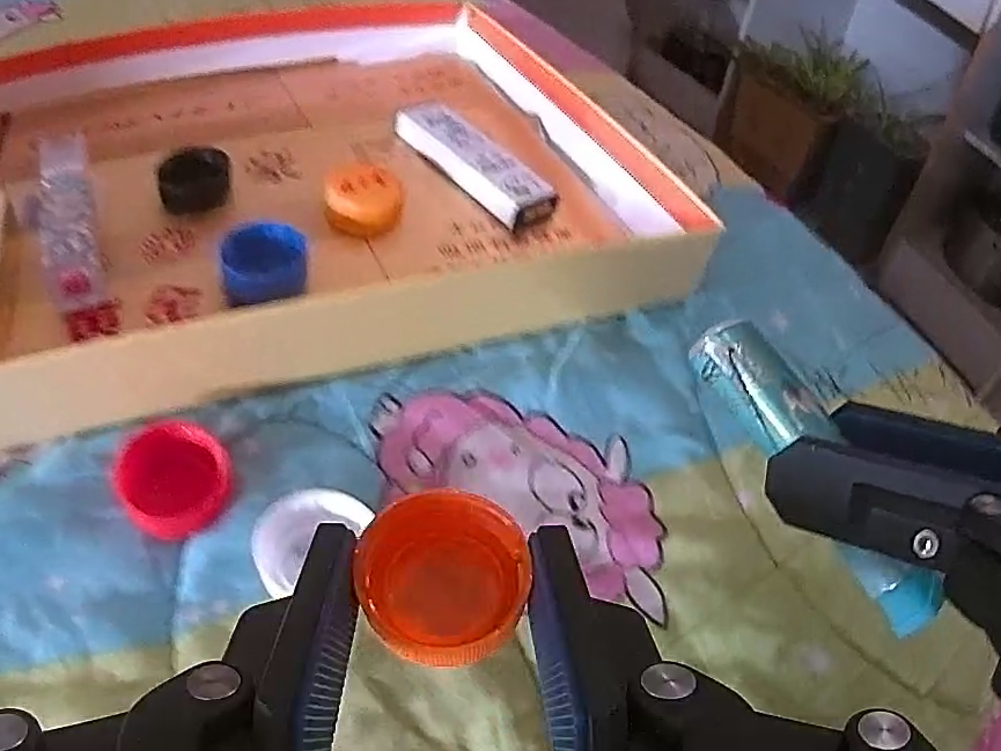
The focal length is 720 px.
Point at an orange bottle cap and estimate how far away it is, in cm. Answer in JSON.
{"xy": [442, 590], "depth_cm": 12.2}
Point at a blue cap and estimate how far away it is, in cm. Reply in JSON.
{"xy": [263, 263], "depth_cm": 23.4}
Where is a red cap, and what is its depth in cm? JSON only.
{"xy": [171, 475], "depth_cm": 17.8}
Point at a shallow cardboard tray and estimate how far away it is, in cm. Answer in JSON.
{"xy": [274, 367], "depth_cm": 20.0}
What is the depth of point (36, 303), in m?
0.217
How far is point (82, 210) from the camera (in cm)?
22.1
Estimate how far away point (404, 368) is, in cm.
21.8
